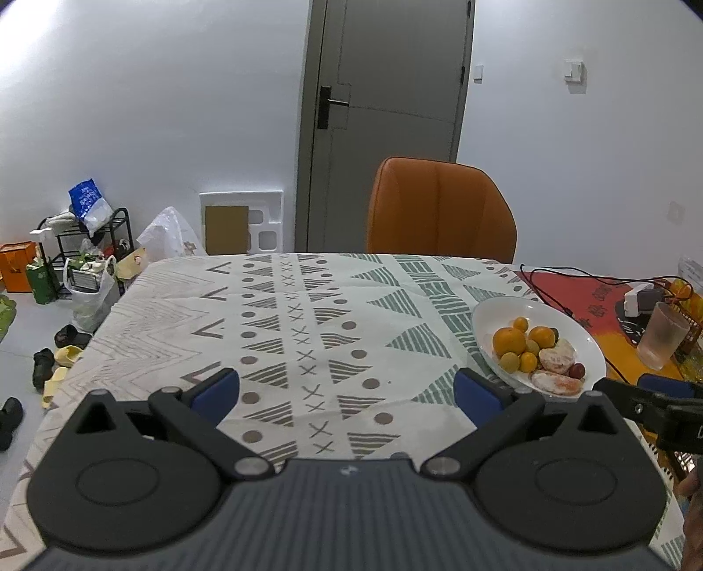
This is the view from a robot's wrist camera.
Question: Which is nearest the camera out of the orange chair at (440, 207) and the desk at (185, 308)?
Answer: The desk is nearer.

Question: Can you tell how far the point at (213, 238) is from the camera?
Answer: Around 65.3 inches.

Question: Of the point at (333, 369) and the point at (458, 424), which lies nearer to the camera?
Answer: The point at (458, 424), I think.

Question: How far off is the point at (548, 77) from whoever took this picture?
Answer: It's 35.2 inches away.

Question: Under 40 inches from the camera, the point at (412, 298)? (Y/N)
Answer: Y

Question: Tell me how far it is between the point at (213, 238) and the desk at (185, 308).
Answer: Approximately 54.5 inches.

